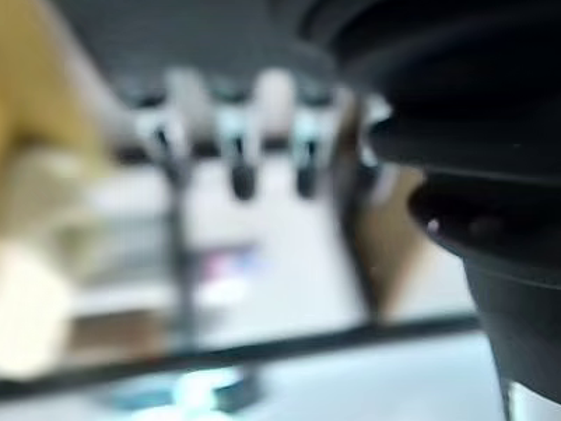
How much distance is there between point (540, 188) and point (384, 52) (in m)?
0.03

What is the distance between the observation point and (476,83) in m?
0.07

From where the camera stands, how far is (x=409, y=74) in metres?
0.07

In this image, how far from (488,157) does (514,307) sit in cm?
3.7

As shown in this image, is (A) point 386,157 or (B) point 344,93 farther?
(B) point 344,93

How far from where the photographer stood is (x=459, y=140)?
0.07 metres

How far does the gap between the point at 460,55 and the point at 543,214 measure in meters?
0.03

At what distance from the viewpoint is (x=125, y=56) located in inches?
4.17

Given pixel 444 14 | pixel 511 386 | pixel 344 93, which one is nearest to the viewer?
pixel 444 14

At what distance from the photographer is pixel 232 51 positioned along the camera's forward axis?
3.95 inches

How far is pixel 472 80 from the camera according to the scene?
0.222 feet

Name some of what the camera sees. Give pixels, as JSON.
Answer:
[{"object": "blurred slipper", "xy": [28, 281]}]

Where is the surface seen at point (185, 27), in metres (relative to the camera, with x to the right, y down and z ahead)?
(-0.019, -0.036, 0.095)

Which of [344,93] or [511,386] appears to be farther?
[344,93]

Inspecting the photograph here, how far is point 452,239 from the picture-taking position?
8.2cm

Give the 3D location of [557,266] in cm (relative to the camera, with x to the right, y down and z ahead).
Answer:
(4.4, 0.9, 6.8)

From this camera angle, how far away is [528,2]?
5.7 centimetres
